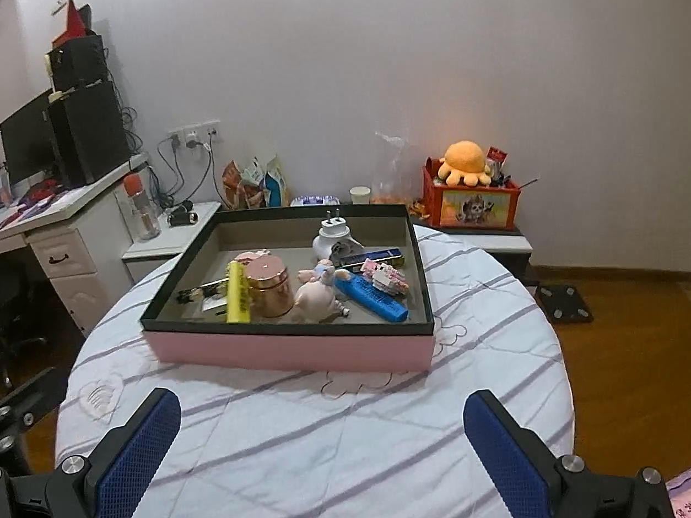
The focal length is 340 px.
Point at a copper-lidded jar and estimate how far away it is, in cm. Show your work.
Position in the image: (266, 273)
Opposite edges: (249, 290), (288, 282)
Size in pixels = √((288 − 249)² + (290 − 282)²) = 40 px
Real size ≈ 4.3 cm
Depth = focal length × real size / size in pixels = 340 × 4.3 / 40 = 36.5 cm
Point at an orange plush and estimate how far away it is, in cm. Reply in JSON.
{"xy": [462, 162], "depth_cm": 100.5}
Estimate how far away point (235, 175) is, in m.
1.236
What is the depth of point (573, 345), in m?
1.121
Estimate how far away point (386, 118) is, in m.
1.107
